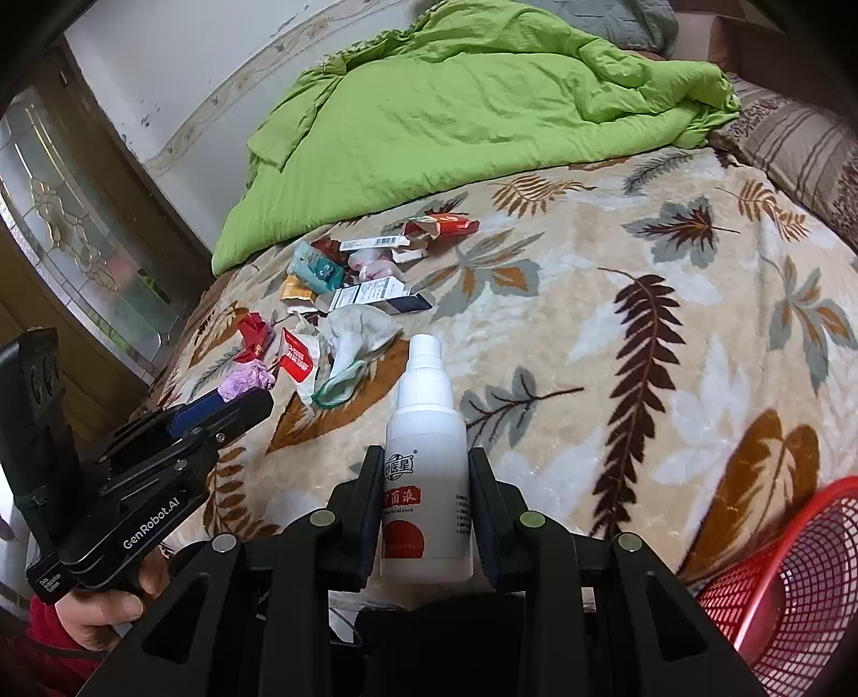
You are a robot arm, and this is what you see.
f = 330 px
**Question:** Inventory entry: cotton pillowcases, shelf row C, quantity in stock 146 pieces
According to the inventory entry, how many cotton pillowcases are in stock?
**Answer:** 146 pieces

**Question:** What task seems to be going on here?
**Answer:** Tidying up items on a bed

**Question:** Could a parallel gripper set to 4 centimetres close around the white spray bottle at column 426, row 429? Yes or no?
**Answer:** Yes.

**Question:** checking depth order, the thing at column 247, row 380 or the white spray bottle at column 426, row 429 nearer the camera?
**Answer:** The white spray bottle.

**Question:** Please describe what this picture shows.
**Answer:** A black gripper holds a white bottle with red markings over a bed with a leaf-patterned cover, with a pile of wrappers and small boxes, a bright green quilt and a red basket nearby.

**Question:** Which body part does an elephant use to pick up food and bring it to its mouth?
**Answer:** Its trunk

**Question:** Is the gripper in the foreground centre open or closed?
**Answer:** It is closed around a white bottle.

